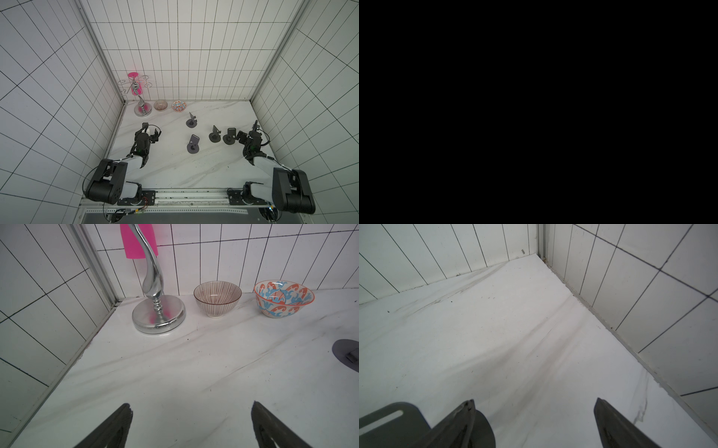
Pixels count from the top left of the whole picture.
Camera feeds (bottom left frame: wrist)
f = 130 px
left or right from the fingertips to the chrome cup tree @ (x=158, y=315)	left
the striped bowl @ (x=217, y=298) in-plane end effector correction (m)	0.088 right / 0.018 up
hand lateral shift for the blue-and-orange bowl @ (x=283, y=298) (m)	0.258 right
